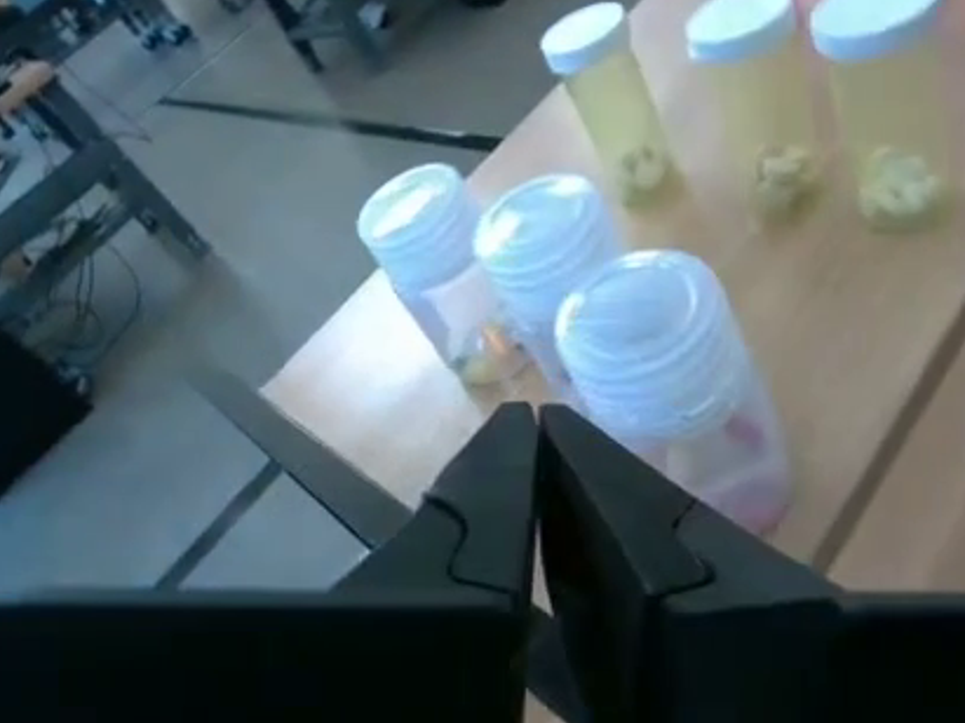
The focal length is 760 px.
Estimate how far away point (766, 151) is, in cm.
21.7
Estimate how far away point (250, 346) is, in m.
2.185
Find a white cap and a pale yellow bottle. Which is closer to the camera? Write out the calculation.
White cap: at (876, 12), depth ≈ 16.8 cm
Pale yellow bottle: at (583, 43), depth ≈ 22.4 cm
Depths: 16.8 < 22.4
Answer: white cap
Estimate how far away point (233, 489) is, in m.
1.781
